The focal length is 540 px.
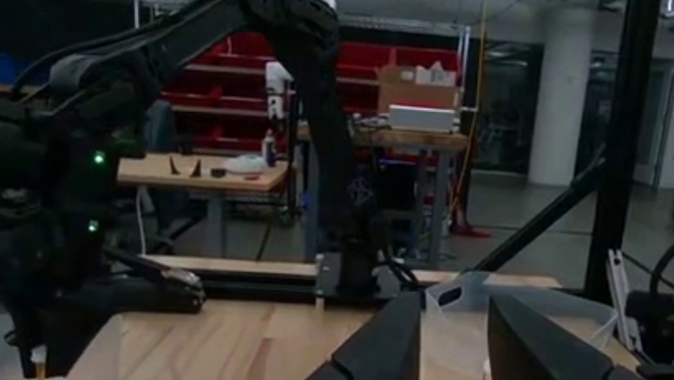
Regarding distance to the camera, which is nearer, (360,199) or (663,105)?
(360,199)

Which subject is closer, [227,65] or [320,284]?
[320,284]

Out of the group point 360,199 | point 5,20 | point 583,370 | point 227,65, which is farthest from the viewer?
point 5,20

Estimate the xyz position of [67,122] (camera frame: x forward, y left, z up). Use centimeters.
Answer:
(46.0, 20.9, 5.2)

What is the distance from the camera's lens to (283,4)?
2.032ft

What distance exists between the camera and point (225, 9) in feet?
1.876

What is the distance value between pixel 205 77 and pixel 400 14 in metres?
2.061

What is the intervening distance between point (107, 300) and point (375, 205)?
1.264 feet

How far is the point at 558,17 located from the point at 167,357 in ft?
16.650

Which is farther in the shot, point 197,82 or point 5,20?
point 5,20

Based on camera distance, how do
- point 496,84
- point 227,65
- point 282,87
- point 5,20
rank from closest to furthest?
point 282,87
point 227,65
point 5,20
point 496,84

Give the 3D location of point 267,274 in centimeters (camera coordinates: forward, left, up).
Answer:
(84.6, 10.5, -13.1)

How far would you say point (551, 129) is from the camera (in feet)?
15.963

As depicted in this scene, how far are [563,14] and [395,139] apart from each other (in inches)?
137.83

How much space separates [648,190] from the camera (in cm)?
472.7

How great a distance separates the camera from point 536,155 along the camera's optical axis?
4.923 m

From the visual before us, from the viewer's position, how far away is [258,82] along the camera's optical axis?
12.017ft

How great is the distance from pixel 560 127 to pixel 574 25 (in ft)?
3.063

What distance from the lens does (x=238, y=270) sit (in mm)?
849

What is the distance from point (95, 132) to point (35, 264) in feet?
0.374

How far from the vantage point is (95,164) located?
0.477 meters

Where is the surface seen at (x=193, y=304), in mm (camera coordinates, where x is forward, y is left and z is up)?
(718, 182, -148)

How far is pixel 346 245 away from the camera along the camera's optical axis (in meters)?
0.776
